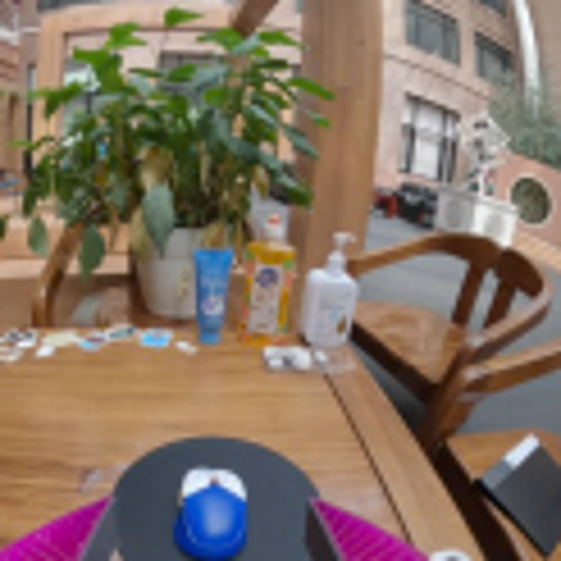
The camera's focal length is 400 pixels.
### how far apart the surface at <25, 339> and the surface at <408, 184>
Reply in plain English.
The distance of the surface at <25, 339> from the surface at <408, 184> is about 734.7 centimetres.

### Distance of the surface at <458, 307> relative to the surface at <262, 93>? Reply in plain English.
The 3D distance between the surface at <262, 93> and the surface at <458, 307> comes to 108.0 centimetres.

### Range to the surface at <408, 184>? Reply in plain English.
Seen from the camera, the surface at <408, 184> lies at a depth of 707.2 centimetres.

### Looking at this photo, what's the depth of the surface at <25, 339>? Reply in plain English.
From the viewpoint of this photo, the surface at <25, 339> is 58.1 centimetres away.

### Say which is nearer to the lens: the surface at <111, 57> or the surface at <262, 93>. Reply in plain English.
The surface at <111, 57> and the surface at <262, 93> differ in depth, and the closer of them is the surface at <111, 57>.

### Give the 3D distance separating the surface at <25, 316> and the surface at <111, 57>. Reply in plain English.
In the real scene, the surface at <25, 316> and the surface at <111, 57> are separated by 121.2 centimetres, point to point.

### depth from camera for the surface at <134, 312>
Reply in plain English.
The z-distance from the camera to the surface at <134, 312> is 114.1 centimetres.

